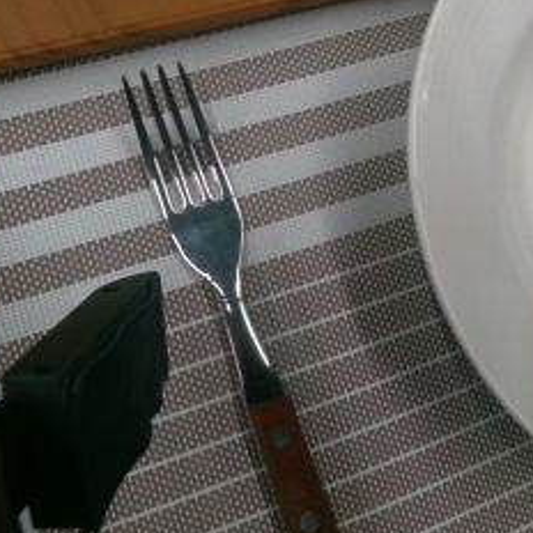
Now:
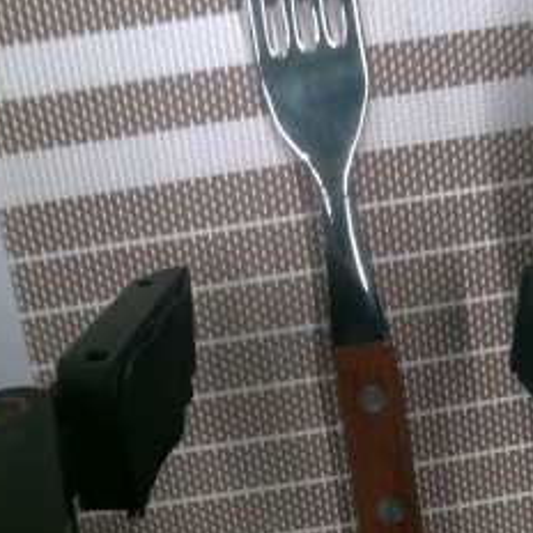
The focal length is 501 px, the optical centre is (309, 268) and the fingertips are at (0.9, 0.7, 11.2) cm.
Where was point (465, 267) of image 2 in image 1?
[332, 333]
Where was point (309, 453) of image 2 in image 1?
[245, 494]
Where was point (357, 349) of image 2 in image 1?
[264, 404]
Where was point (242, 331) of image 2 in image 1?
[180, 408]
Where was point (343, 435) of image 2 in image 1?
[268, 473]
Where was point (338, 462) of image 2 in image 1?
[269, 497]
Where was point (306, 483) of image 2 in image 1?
[247, 519]
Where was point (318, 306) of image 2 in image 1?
[233, 379]
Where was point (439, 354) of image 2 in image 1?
[317, 403]
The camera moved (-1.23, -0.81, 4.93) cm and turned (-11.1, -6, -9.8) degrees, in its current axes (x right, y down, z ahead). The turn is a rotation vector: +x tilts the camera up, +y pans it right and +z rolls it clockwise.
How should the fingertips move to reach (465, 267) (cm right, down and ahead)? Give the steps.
Match in image 1: (332, 333)
Lens distortion: small
Without the rotation = (332, 333) rotated by (11.1, 6, 9.8) degrees = (381, 244)
Shift in x = 381 − 465 = -84 px
Pixels from centre = 381 − 309 = 72 px
Depth = (focal length × move right − pixels from centre × move ahead) ÷ shift = (501 × (-1.23) − 72 × 4.93) ÷ (-84) = (-616.23 − 354.96) ÷ (-84) = -971.19 ÷ (-84) = 11.6 cm
Right of the camera = (x − centre x) × depth ÷ focal length = (465 − 309) × 11.6 ÷ 501 = 3.6 cm
Down from the camera = (y − centre y) × depth ÷ focal length = (267 − 268) × 11.6 ÷ 501 = 0.0 cm
From the fingertips = (right, down, depth) − fingertips = (3.6, 0.0, 11.6) − (0.9, 0.7, 11.2) = (2.7, -0.7, 0.4) cm
Between the fingers? maybe
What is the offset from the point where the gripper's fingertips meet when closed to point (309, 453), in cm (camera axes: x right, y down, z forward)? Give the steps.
Match in image 1: (245, 494)
Lens distortion: small
Without the rotation = (245, 494) rotated by (11.1, 6, 9.8) degrees = (273, 375)
Shift in y = 375 − 453 = -78 px
Pixels from centre = 375 − 268 = 107 px
Depth = (focal length × move down − pixels from centre × move ahead) ÷ shift = (501 × (-0.81) − 107 × 4.93) ÷ (-78) = (-405.81 − 527.51) ÷ (-78) = -933.32 ÷ (-78) = 12.0 cm
Right of the camera = (x − centre x) × depth ÷ focal length = (309 − 309) × 12.0 ÷ 501 = 0.0 cm
Down from the camera = (y − centre y) × depth ÷ focal length = (453 − 268) × 12.0 ÷ 501 = 4.4 cm
From the fingertips = (right, down, depth) − fingertips = (0.0, 4.4, 12.0) − (0.9, 0.7, 11.2) = (-0.9, 3.7, 0.8) cm
Between the fingers? no
